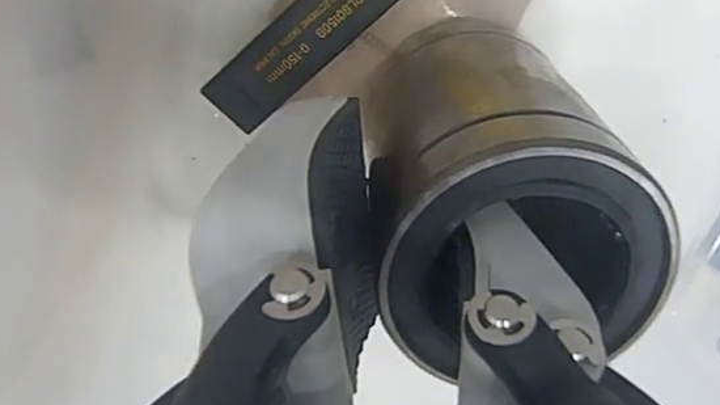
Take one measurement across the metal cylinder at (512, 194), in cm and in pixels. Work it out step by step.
Actual span ≈ 4.9 cm
Edges: (381, 206), (656, 182)
Span in the image = √((656 - 381)² + (206 - 182)²) = 276 px
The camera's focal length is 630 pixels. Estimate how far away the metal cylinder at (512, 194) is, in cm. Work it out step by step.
Distance = focal length × actual span / span in the image = 630 × 4.9 / 276 = 11.2 cm
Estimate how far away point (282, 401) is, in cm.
8.6
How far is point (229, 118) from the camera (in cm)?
15.1
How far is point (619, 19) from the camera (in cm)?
16.0
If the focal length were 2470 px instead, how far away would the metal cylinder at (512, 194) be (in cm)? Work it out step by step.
Distance = focal length × actual span / span in the image = 2470 × 4.9 / 276 = 43.9 cm
